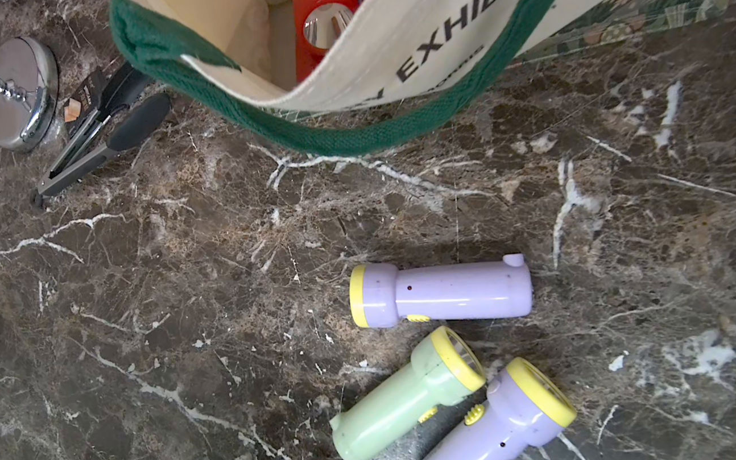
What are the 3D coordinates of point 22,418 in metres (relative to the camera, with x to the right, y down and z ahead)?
(-0.465, 0.236, 0.437)

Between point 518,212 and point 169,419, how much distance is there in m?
0.380

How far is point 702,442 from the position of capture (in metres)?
0.250

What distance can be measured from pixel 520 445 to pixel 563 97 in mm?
223

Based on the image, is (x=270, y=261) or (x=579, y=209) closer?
(x=579, y=209)

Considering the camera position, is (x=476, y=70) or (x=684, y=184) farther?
(x=684, y=184)

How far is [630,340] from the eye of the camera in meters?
0.267

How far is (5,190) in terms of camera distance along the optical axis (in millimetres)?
497

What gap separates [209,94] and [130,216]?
341 millimetres

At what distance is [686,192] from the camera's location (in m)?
0.271

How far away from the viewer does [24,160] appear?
1.606ft

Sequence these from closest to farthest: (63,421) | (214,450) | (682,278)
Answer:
(682,278) < (214,450) < (63,421)

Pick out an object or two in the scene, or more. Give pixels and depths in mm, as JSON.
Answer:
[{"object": "pale green flashlight", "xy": [400, 405], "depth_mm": 267}, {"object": "lilac flashlight", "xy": [485, 439], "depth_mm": 249}]

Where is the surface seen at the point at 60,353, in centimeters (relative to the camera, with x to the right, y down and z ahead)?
(-39.2, 14.6, 42.8)

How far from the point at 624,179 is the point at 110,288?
49.8cm

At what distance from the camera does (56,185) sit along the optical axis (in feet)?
1.445

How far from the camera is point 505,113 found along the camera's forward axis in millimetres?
310

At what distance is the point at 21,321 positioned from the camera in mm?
456
